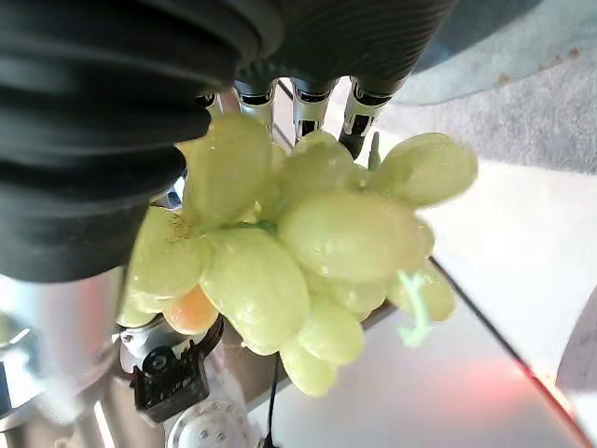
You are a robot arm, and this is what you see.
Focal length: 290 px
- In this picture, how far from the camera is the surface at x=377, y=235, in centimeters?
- Roughly 7 centimeters
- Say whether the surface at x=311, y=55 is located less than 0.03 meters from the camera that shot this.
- No
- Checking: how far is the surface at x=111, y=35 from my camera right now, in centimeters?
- Roughly 4 centimeters
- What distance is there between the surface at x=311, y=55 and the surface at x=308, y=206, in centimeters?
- Roughly 4 centimeters
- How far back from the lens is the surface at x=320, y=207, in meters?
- Roughly 0.08 meters
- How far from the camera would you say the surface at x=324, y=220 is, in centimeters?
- Roughly 8 centimeters
